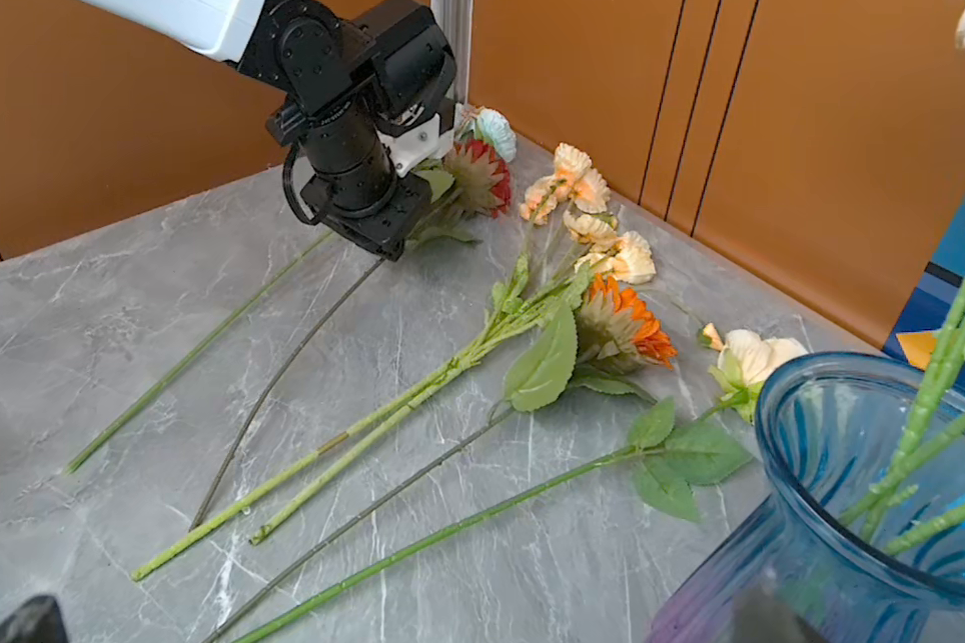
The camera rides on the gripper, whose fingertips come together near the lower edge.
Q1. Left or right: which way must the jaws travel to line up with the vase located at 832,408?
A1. Should be right.

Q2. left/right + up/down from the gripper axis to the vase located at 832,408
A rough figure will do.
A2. Move the gripper 7in right and 4in down.

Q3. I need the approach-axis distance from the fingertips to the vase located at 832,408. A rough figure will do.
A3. Approximately 6in.

